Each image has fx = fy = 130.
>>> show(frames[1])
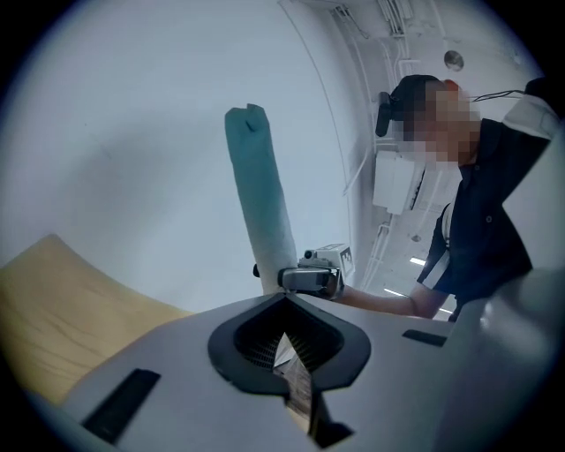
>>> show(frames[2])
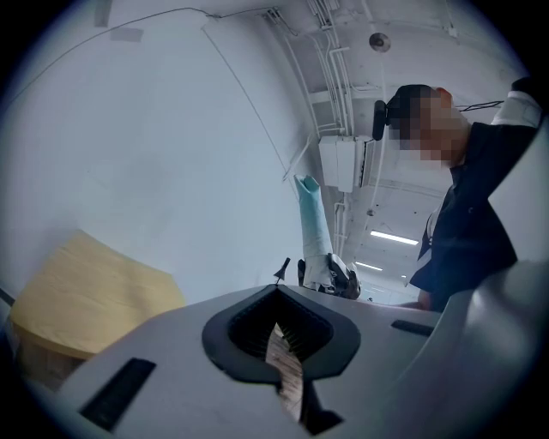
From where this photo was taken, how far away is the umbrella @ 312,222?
I'd say 29.5 cm.
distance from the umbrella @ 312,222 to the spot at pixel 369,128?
roughly 235.3 cm
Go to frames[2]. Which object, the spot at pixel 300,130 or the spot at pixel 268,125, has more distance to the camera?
The spot at pixel 300,130 is farther.
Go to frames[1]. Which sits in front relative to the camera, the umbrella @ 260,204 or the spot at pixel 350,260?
The umbrella @ 260,204 is closer to the camera.
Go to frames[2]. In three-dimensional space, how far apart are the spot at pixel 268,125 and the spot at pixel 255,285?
Just about 173.2 cm.
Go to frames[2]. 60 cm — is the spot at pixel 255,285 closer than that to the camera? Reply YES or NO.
NO
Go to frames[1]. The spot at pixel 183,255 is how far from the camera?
Roughly 35.2 cm.
